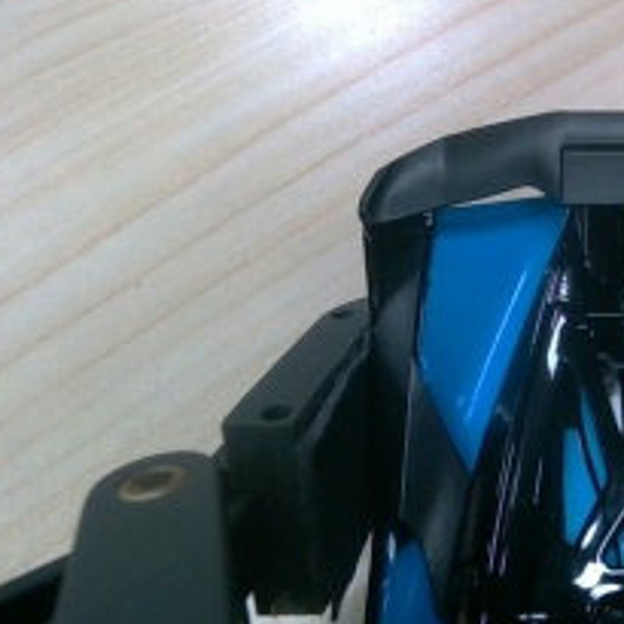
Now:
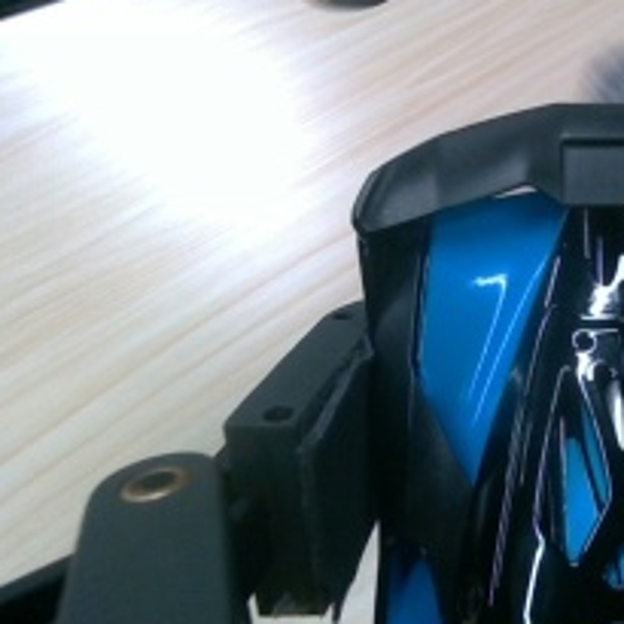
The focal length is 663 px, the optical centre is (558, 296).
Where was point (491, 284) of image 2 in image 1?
moved
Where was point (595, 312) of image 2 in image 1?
moved
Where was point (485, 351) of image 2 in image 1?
moved
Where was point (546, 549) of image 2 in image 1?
moved
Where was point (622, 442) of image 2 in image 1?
moved
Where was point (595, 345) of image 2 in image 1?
moved
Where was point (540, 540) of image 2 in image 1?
moved
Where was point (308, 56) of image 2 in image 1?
out of view
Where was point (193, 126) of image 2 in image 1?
out of view
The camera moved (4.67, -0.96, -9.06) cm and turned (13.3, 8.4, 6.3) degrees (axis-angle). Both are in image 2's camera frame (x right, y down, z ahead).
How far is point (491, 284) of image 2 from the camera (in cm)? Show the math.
In image 1: it moved, so can't triangulate
Depth ≈ 7.8 cm
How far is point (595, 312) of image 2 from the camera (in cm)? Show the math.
In image 1: it moved, so can't triangulate
Depth ≈ 8.0 cm
